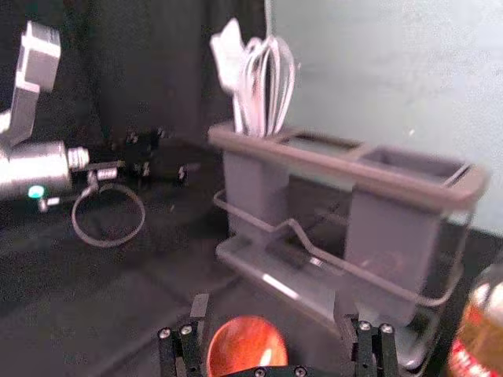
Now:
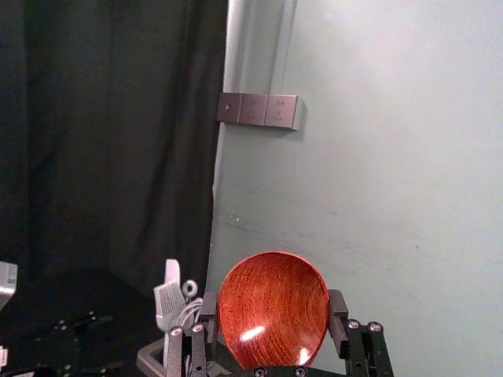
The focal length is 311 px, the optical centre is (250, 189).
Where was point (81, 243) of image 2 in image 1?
[144, 112]
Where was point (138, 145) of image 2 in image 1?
out of view
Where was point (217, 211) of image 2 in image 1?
hidden
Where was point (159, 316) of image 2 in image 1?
[222, 74]
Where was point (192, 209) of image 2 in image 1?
hidden
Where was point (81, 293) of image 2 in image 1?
[154, 154]
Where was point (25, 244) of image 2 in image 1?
[93, 114]
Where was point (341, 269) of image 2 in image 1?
[430, 90]
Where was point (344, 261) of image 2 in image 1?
[434, 79]
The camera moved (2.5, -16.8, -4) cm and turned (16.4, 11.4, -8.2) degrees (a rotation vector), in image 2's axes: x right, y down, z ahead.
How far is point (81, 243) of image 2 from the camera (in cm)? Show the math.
Same point in image 1: (144, 112)
Lens distortion: small
With the camera's turn undone = (144, 112) rotated by (-16.4, -11.4, 8.2) degrees = (81, 180)
Disparity in y = 180 - 243 = -63 px
Pixels from centre = 180 - 189 = -9 px
Depth = (focal length * move down - pixels from centre * move ahead) / disparity = (311 * (-16.8) - (-9) * (-4)) / (-63) = (-5224.8 - 36) / (-63) = -5260.8 / (-63) = 83.5 cm
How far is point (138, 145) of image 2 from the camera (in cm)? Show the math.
Same point in image 1: out of view, so can't triangulate
Depth by eye: about 84.5 cm
